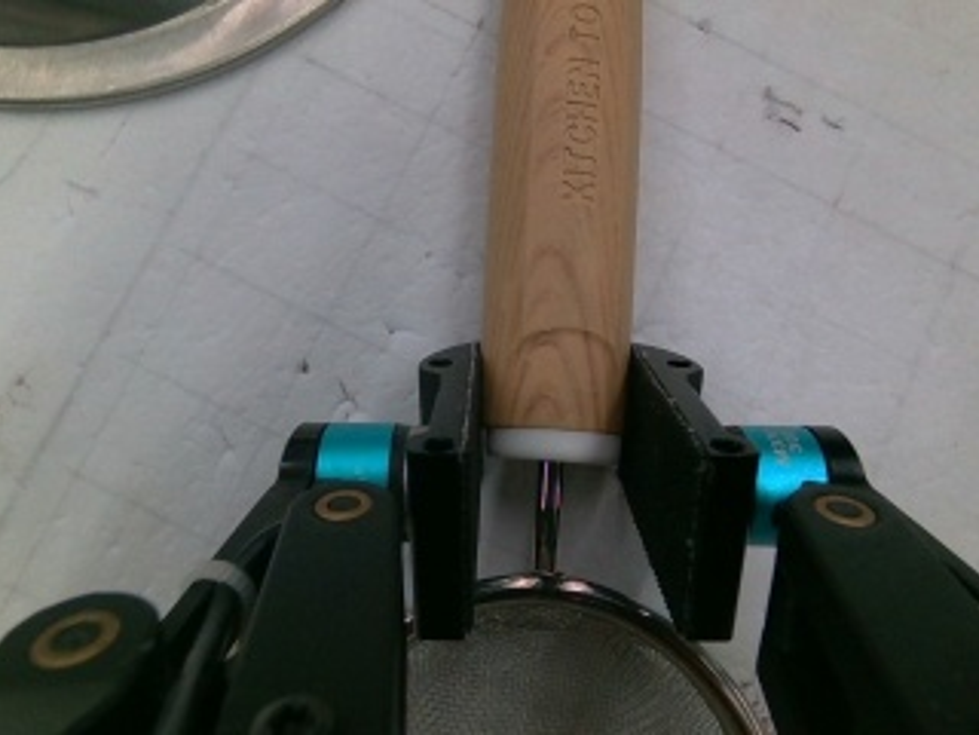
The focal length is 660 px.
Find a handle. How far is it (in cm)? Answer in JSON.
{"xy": [564, 185], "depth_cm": 8.8}
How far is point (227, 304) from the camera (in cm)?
10.8
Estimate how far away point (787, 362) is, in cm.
11.3
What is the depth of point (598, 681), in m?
0.101
